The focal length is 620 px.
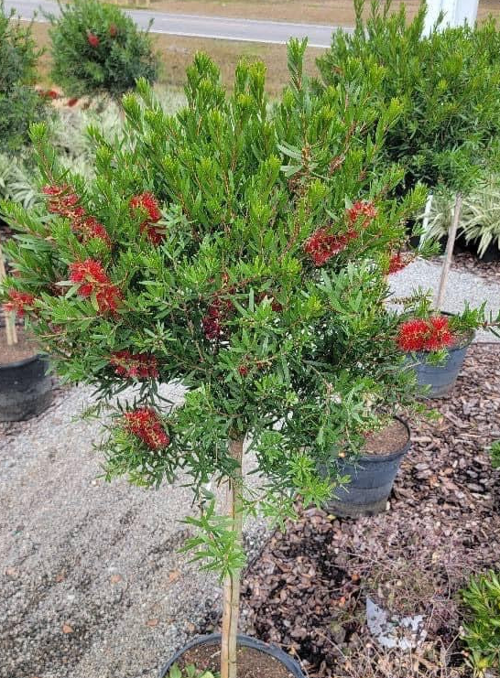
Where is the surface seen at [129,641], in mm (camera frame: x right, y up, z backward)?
(-556, -1401, -2819)

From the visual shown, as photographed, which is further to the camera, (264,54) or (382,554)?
(264,54)

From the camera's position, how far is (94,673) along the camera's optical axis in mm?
2677

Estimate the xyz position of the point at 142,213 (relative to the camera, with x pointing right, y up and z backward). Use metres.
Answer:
(-0.23, 0.27, -1.37)

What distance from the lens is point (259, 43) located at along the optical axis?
1703 centimetres

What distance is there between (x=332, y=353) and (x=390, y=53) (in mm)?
2486

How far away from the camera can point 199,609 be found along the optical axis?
2.95m

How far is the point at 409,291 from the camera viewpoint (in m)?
6.15

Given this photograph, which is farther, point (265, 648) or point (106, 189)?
point (265, 648)

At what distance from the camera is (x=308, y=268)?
1.54m

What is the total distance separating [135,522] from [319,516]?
106cm

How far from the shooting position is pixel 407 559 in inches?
121

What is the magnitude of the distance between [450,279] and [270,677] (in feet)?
16.4

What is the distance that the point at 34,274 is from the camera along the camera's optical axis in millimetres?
1496

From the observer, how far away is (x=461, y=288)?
20.5 ft

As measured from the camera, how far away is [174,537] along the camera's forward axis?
342 centimetres

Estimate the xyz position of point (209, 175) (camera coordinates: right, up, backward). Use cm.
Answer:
(-9, 34, -134)

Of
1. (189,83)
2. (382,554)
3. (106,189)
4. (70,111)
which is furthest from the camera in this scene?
(70,111)

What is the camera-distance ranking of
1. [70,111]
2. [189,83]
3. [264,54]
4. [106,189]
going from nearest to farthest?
[106,189]
[189,83]
[70,111]
[264,54]

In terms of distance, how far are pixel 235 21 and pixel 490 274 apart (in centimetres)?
1883

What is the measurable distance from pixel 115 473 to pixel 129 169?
0.83 metres

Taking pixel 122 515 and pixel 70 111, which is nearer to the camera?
pixel 122 515

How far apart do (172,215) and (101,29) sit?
4.81 metres
